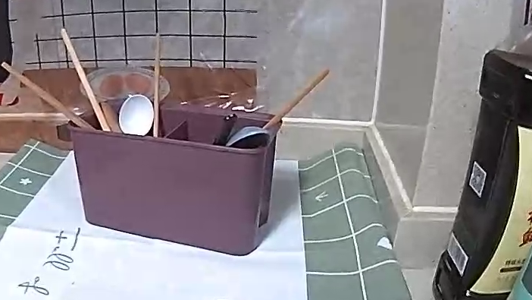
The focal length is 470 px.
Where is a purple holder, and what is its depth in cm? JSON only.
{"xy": [178, 187], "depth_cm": 41.1}
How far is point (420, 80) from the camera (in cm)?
36.6
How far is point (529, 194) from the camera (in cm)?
25.6
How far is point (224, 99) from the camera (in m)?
0.568
